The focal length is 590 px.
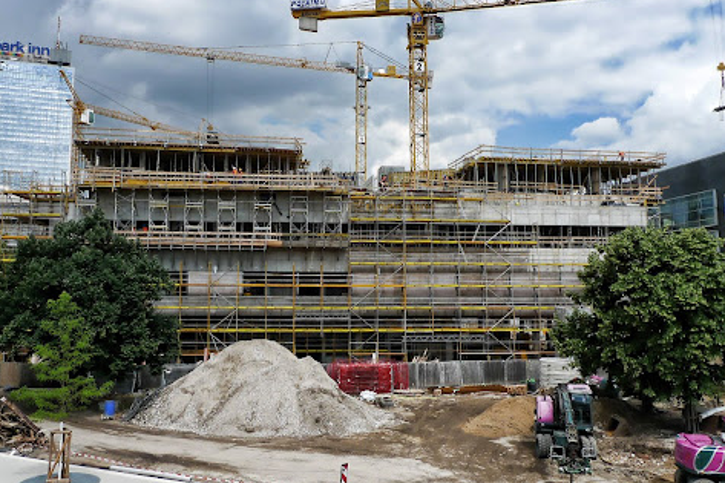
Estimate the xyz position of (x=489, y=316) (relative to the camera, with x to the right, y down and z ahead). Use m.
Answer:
(9.09, 5.39, 43.63)

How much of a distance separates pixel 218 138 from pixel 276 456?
97.2 ft

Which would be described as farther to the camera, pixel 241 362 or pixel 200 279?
pixel 200 279

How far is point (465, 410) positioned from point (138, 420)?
15960 mm

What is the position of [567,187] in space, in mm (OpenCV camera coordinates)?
(17902, -4737, 53274)

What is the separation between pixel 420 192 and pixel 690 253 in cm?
2214

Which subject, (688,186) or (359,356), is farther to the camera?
(688,186)

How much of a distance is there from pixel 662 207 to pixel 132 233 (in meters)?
66.0

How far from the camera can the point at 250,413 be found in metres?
27.2

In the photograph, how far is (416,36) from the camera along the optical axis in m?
60.9

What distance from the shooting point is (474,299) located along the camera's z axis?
43192 millimetres

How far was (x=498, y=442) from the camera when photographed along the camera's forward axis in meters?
25.4

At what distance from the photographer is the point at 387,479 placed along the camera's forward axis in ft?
65.7

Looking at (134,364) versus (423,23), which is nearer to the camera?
(134,364)

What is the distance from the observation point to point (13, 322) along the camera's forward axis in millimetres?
26743

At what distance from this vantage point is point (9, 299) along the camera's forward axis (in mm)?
28066

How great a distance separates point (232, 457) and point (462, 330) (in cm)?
2225

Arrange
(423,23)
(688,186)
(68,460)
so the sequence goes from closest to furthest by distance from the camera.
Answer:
1. (68,460)
2. (423,23)
3. (688,186)

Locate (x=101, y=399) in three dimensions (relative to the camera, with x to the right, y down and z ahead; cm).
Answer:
(-1427, 865, 3163)

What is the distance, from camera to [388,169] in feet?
231

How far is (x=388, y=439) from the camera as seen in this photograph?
2608cm

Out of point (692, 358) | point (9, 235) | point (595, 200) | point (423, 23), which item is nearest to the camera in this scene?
point (692, 358)

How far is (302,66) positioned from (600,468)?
180ft
